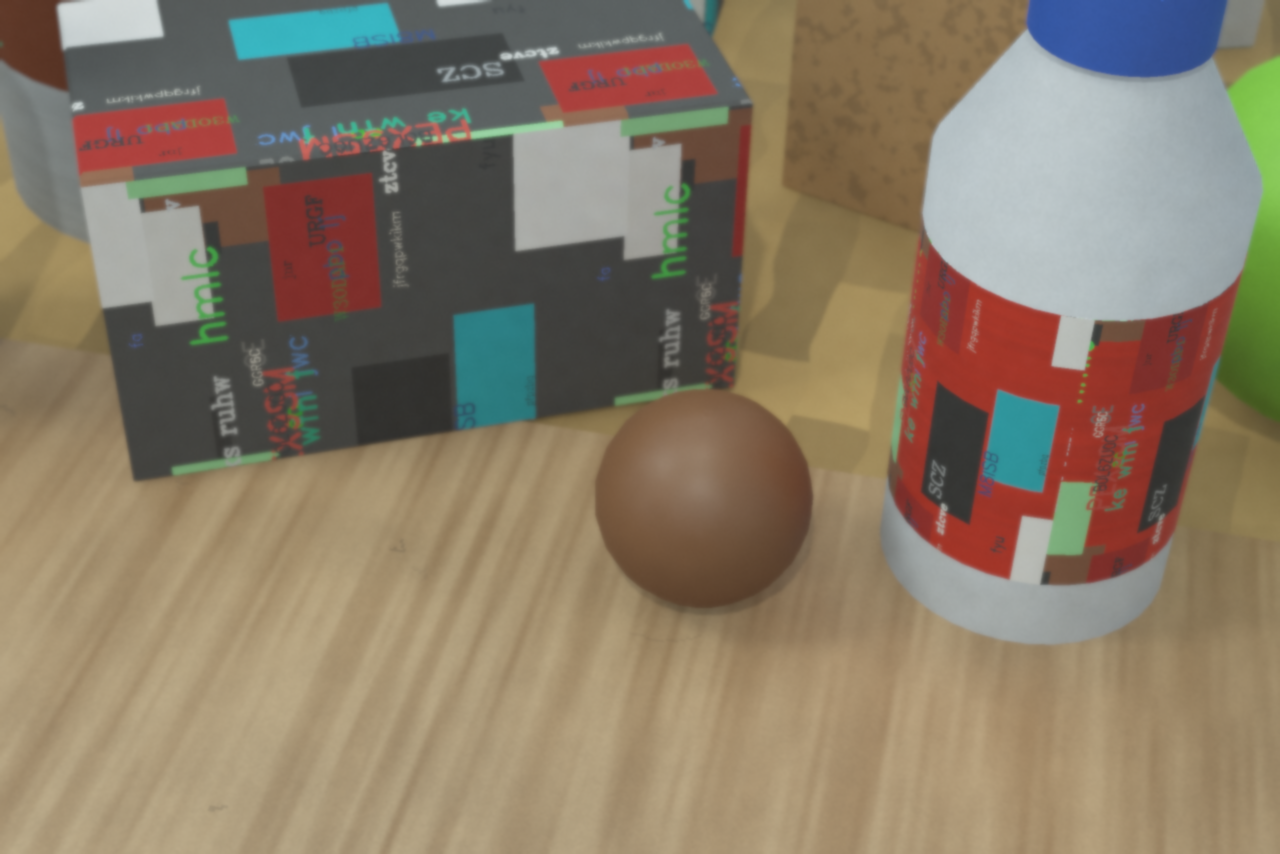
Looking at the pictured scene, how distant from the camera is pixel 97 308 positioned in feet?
1.46

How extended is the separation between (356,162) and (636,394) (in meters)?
0.08

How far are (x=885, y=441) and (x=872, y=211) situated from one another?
0.08 metres

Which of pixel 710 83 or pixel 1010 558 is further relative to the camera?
pixel 710 83

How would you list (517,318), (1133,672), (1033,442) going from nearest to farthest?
(1033,442) → (1133,672) → (517,318)

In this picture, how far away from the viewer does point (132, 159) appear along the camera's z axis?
0.36 m

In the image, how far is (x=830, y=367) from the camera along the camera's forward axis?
434 millimetres

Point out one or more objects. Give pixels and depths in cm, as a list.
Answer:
- box (402,215): 37.5 cm

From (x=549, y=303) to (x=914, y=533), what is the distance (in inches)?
3.36

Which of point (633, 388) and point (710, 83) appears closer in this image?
point (710, 83)

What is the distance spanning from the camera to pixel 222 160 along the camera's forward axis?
0.36 metres

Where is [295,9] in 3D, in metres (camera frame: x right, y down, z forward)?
(-0.069, -0.083, 0.404)

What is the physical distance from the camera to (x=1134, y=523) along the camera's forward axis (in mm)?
354

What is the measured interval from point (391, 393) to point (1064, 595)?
5.37 inches

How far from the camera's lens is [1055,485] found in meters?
0.34

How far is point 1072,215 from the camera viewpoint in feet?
1.03

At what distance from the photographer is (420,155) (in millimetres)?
368

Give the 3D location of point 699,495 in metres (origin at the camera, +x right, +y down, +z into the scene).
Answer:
(0.010, 0.012, 0.348)
